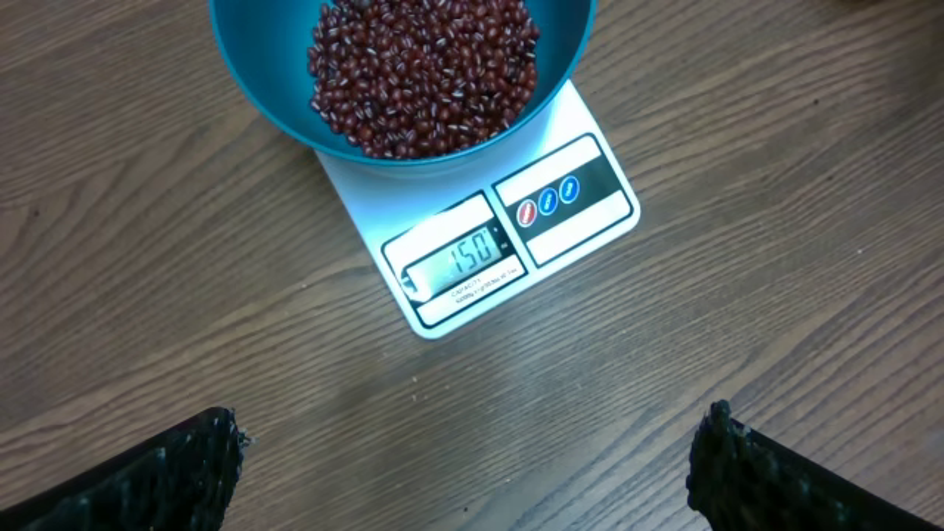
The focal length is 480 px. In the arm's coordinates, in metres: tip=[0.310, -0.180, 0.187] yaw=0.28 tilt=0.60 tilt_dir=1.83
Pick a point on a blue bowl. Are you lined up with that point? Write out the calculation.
Blue bowl: pixel (260, 27)
Going straight down, the gripper lands at: (467, 368)
Error right in the image ~ -0.101 m
Error up in the image ~ 0.165 m
Image right, in the arm's axes = (cos(yaw), sin(yaw)) = (cos(0.28), sin(0.28)) = (0.961, 0.276)
Image up, in the arm's axes = (-sin(yaw), cos(yaw)) = (-0.276, 0.961)
Move = error right * image right + error up * image up = -0.101 * (0.961, 0.276) + 0.165 * (-0.276, 0.961) = (-0.143, 0.131) m
New position = tip + move = (0.310, -0.180) + (-0.143, 0.131) = (0.167, -0.049) m
Distance to move = sqrt((-0.143)**2 + 0.131**2) = 0.194 m
Lined up (within 0.02 m)? 0.194 >= 0.02, so no
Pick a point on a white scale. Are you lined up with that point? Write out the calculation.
White scale: pixel (483, 220)
Going straight down, the gripper lands at: (467, 368)
Error right in the image ~ 0.008 m
Error up in the image ~ 0.085 m
Image right, in the arm's axes = (cos(yaw), sin(yaw)) = (cos(0.28), sin(0.28)) = (0.961, 0.276)
Image up, in the arm's axes = (-sin(yaw), cos(yaw)) = (-0.276, 0.961)
Move = error right * image right + error up * image up = 0.008 * (0.961, 0.276) + 0.085 * (-0.276, 0.961) = (-0.016, 0.084) m
New position = tip + move = (0.310, -0.180) + (-0.016, 0.084) = (0.294, -0.096) m
Distance to move = sqrt((-0.016)**2 + 0.084**2) = 0.086 m
Lined up (within 0.02 m)? 0.086 >= 0.02, so no
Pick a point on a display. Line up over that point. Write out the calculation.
Display: pixel (469, 252)
Going straight down, the gripper lands at: (467, 368)
Error right in the image ~ 0.000 m
Error up in the image ~ 0.066 m
Image right, in the arm's axes = (cos(yaw), sin(yaw)) = (cos(0.28), sin(0.28)) = (0.961, 0.276)
Image up, in the arm's axes = (-sin(yaw), cos(yaw)) = (-0.276, 0.961)
Move = error right * image right + error up * image up = 0.000 * (0.961, 0.276) + 0.066 * (-0.276, 0.961) = (-0.018, 0.063) m
New position = tip + move = (0.310, -0.180) + (-0.018, 0.063) = (0.292, -0.117) m
Distance to move = sqrt((-0.018)**2 + 0.063**2) = 0.066 m
Lined up before the move (within 0.02 m)? 0.066 >= 0.02, so no
